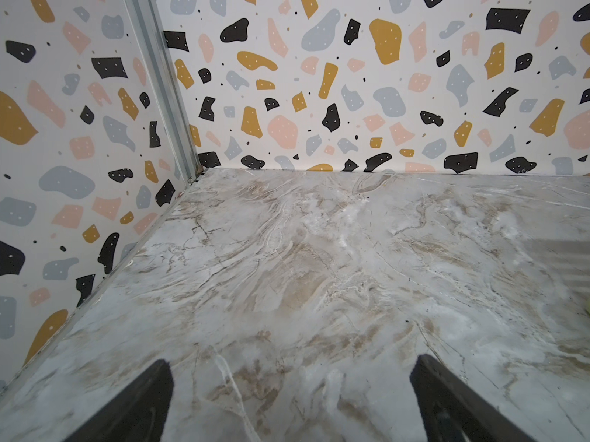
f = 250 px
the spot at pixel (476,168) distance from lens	47.0 centimetres.
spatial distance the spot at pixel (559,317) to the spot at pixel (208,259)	35.6 centimetres.
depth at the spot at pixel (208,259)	29.9 centimetres.
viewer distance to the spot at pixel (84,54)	31.7 centimetres.
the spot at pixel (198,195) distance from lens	41.9 centimetres.
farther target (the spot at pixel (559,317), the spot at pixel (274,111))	The spot at pixel (274,111).
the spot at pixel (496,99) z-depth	41.0 centimetres.
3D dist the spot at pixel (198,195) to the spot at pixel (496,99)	50.6 centimetres.
